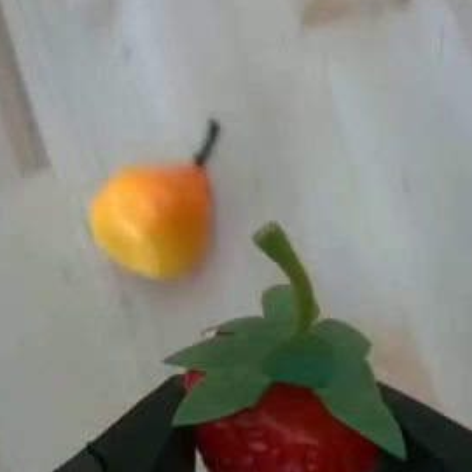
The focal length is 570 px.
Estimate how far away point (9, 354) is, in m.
0.17
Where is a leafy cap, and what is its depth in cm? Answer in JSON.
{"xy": [291, 364], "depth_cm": 9.4}
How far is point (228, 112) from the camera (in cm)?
17.1
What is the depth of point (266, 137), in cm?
16.9
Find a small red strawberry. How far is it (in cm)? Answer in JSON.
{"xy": [277, 441], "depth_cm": 8.7}
